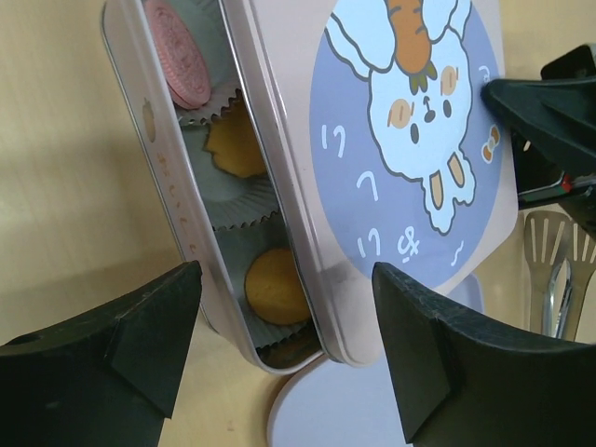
<question>Which side should I shove the pink cookie @ x=182, y=64 from, right or left, so it slides out of the frame across the more distant side edge?
(A) right
(B) left</question>
<answer>B</answer>
<question>Tracing a straight line with your finger from the lid @ x=387, y=155 toward the paper cup @ x=237, y=202, do you move left or right?
(A) right
(B) left</question>
<answer>B</answer>
<question>If a box is put right beside the lid @ x=387, y=155 on its right-hand side in the picture, is it horizontally closer to the pink cookie @ x=182, y=64 than the lid @ x=387, y=155 is?
(A) no
(B) yes</question>
<answer>A</answer>
